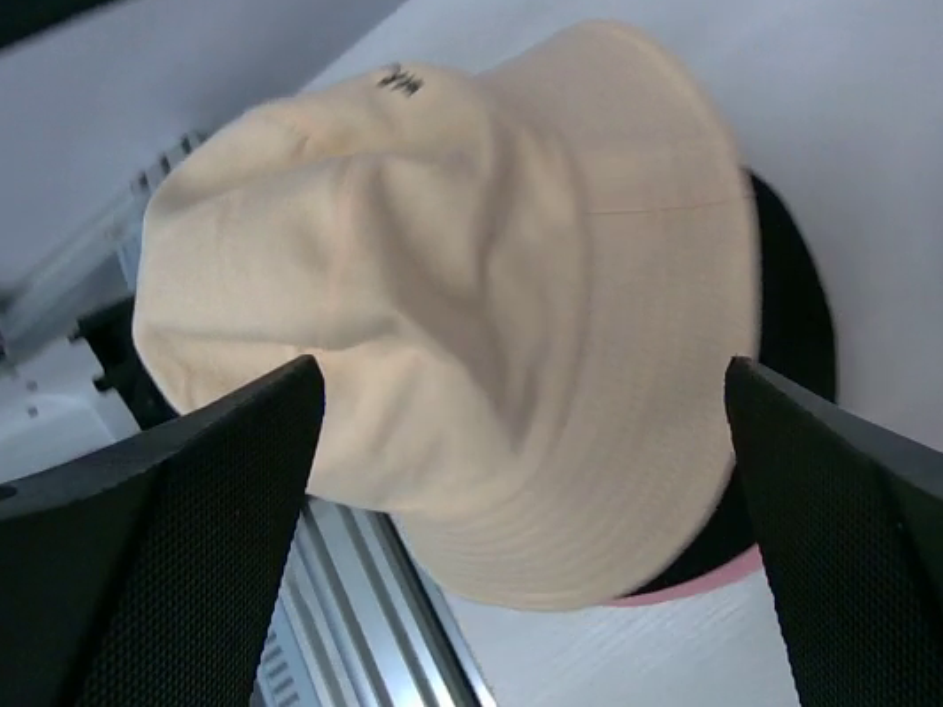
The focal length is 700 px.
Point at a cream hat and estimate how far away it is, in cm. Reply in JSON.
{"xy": [507, 254], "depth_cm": 23.6}
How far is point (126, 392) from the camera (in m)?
0.43
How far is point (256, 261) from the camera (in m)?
0.22
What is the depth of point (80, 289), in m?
0.70
